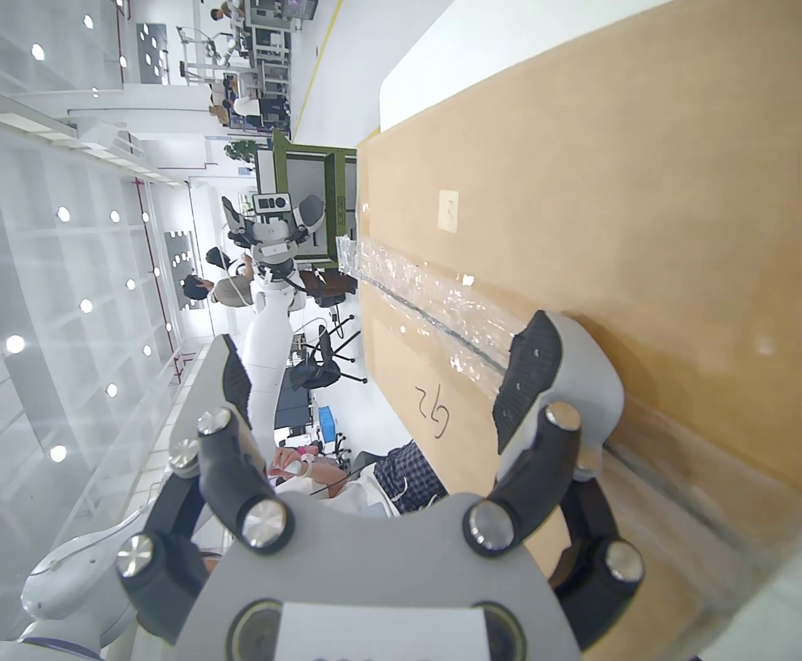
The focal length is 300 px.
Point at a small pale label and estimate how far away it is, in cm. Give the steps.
Pixel: (449, 198)
Edge pixels: (447, 231), (448, 190)
Apparent span = √((448 - 447)² + (231 - 190)²) = 41 px
Real span ≈ 2.1 cm
Depth = focal length · real span / apparent span = 300 · 2.1 / 41 = 15.4 cm
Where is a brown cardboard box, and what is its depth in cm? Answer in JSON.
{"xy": [619, 182], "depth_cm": 8.3}
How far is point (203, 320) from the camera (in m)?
6.005
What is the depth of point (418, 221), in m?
0.192
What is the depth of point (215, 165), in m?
5.726
